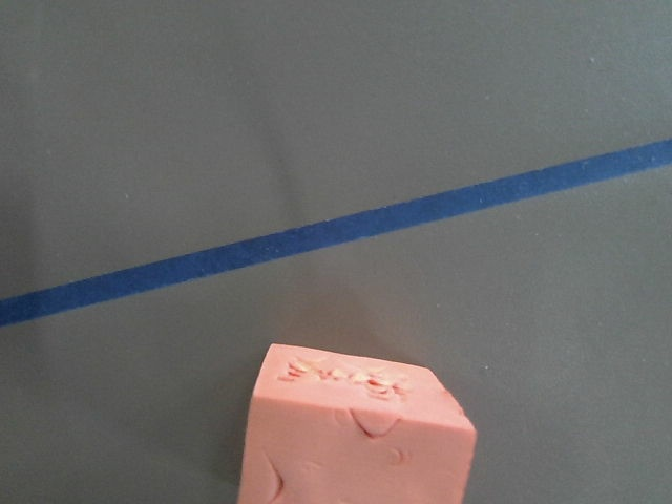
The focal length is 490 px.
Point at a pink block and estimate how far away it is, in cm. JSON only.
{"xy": [347, 429], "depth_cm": 12.7}
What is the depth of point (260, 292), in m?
0.184
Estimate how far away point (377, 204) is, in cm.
18.4
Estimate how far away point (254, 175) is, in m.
0.181
